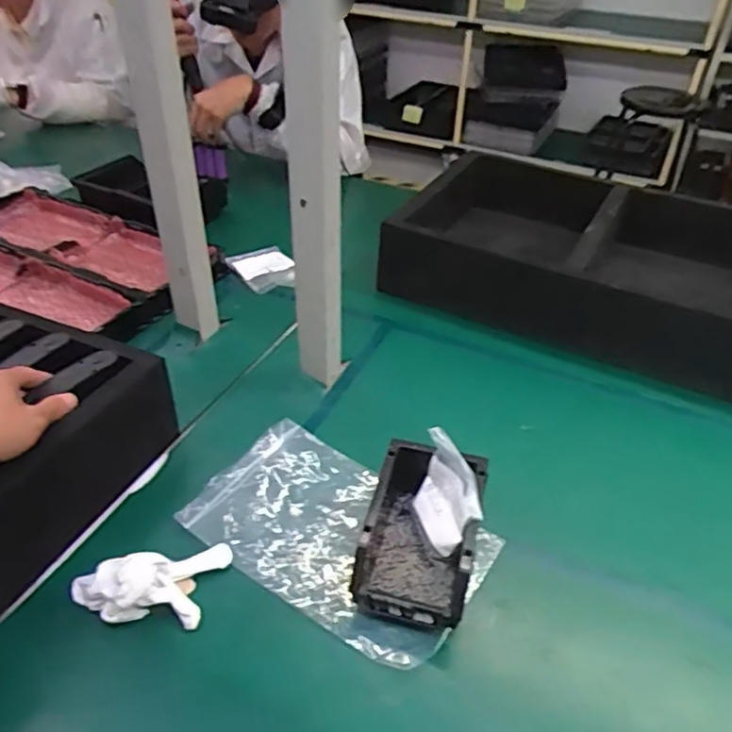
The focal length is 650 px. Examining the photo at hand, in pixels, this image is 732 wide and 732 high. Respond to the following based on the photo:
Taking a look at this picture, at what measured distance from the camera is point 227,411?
0.81 m

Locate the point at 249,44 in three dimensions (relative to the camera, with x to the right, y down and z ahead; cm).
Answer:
(-24.1, -66.4, 134.1)

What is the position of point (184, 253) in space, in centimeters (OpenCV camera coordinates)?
(-31.7, -19.7, 113.3)

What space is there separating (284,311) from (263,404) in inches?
8.32

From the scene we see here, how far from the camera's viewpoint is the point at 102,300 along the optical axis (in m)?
1.01

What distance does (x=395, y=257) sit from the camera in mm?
1001

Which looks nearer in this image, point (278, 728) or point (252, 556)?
point (278, 728)

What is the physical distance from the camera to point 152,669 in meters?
0.56

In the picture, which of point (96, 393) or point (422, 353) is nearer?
point (96, 393)

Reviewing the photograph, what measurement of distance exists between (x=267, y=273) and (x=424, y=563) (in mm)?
630

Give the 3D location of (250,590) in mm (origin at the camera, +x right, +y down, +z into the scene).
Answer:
(-109, 211, 610)

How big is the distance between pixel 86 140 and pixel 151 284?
93.4 centimetres

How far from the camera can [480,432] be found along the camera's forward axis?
803mm

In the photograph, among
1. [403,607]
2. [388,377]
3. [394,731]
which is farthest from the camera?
[388,377]

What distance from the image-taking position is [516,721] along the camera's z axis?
1.744ft

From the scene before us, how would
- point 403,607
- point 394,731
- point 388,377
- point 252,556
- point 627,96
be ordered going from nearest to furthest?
1. point 394,731
2. point 403,607
3. point 252,556
4. point 388,377
5. point 627,96

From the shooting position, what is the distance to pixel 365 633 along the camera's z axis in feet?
1.89

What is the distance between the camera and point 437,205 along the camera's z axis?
1.11 m

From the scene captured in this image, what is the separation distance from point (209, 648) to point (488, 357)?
512mm

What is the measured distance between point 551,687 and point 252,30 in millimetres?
1279

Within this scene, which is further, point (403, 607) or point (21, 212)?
point (21, 212)

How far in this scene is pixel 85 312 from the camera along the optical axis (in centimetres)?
101.3

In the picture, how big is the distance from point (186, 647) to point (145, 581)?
0.223 ft
